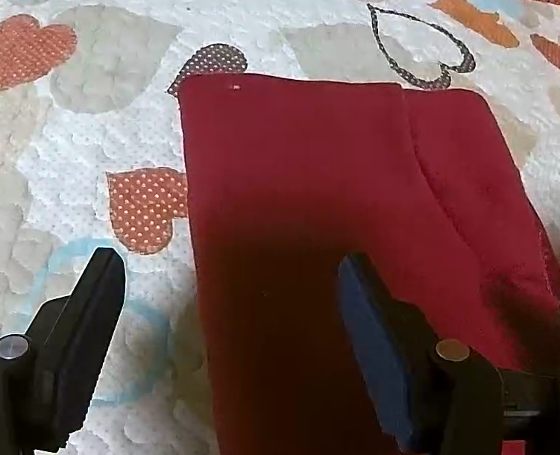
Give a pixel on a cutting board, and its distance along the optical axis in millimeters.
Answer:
I can't see the cutting board here.
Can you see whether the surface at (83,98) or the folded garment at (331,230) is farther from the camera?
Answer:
the surface at (83,98)
